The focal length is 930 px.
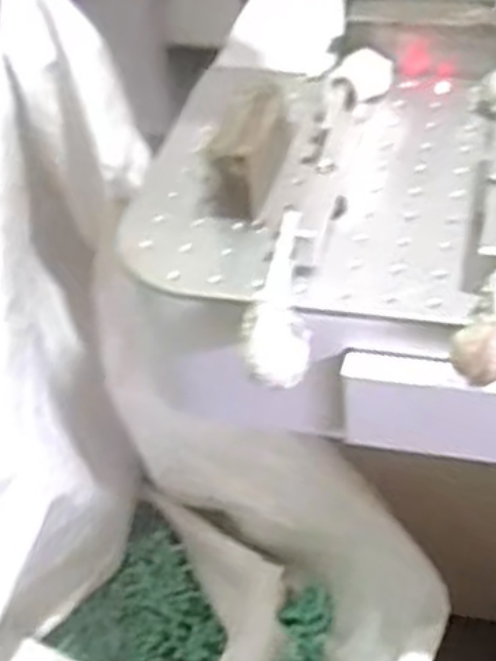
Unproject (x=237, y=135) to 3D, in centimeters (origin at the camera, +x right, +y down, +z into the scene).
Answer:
(-0.5, -11.1, 56.0)

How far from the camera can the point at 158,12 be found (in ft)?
4.958

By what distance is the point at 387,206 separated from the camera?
0.580 meters

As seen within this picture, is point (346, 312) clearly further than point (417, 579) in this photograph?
No

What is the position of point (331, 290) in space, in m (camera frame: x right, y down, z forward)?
(0.048, -0.021, 0.529)

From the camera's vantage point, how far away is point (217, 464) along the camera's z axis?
2.964ft

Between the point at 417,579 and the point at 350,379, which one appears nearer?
the point at 350,379

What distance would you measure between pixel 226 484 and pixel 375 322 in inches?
17.38

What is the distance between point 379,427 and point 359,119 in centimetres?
21.6

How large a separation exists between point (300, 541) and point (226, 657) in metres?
0.138

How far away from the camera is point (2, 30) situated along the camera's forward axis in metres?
0.961

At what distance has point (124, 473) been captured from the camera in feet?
3.546

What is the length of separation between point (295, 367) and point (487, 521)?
2.206 feet

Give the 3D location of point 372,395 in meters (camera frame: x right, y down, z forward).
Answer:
(0.071, 0.038, 0.527)

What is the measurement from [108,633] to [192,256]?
64.2cm

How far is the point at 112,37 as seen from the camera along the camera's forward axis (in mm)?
1541

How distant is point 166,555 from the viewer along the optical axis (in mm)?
1095

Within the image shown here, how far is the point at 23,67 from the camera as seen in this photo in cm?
98.1

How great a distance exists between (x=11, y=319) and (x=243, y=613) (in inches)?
15.22

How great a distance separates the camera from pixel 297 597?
0.977 m
